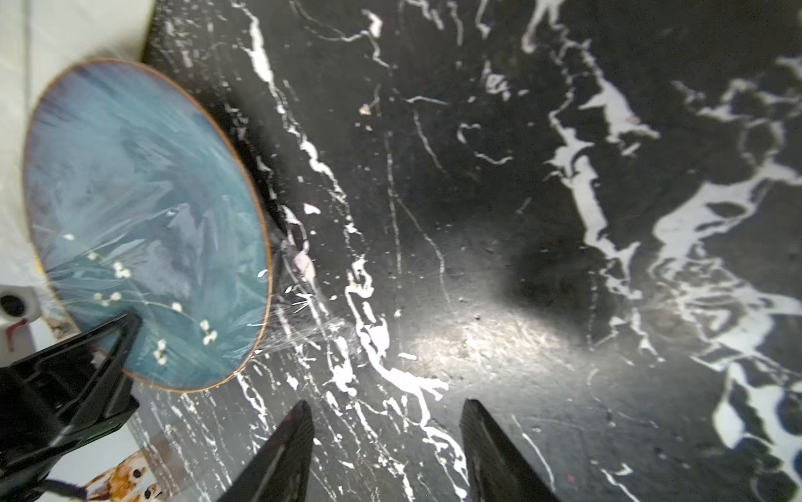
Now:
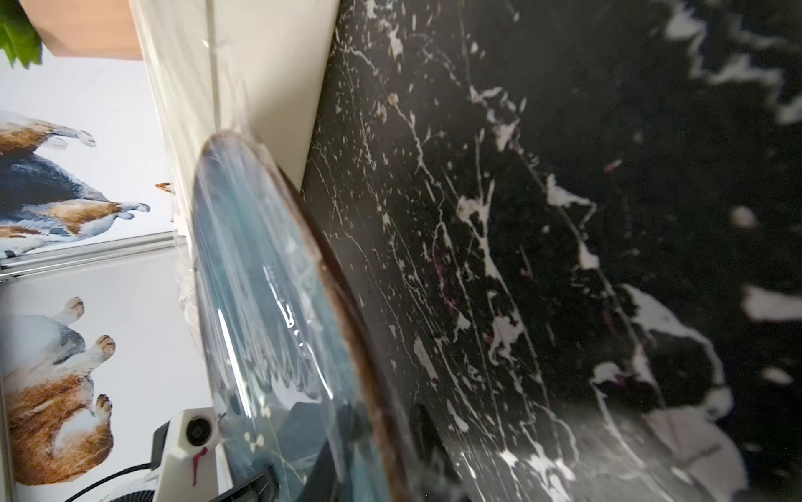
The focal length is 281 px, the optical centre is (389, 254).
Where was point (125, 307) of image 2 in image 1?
out of view
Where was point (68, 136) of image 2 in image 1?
out of view
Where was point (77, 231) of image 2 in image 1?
out of view
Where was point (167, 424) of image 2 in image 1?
out of view
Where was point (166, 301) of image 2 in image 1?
out of view
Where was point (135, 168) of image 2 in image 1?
out of view
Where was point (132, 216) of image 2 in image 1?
out of view
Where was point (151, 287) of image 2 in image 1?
out of view
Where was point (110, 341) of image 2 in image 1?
out of view
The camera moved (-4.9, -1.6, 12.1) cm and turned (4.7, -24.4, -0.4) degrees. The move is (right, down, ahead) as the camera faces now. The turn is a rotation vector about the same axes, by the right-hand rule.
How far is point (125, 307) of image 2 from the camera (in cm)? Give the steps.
Match in image 1: out of view, so can't triangulate
Depth by eye ≈ 62.6 cm
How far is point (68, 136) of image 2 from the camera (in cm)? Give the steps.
Match in image 1: out of view, so can't triangulate
Depth by eye ≈ 43.4 cm
